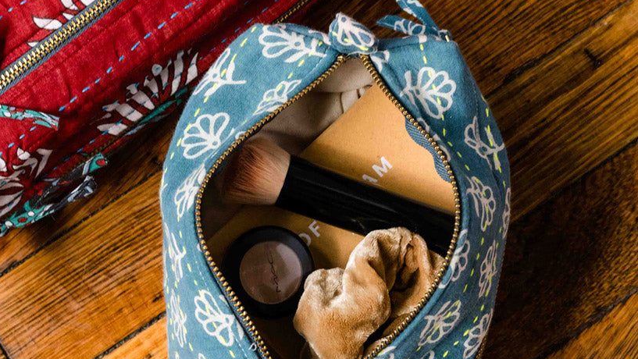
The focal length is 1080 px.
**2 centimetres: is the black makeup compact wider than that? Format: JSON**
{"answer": true}

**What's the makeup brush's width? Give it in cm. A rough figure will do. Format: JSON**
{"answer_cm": 2}

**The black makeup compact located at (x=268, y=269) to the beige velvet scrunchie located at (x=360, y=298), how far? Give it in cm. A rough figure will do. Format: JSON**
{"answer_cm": 5}

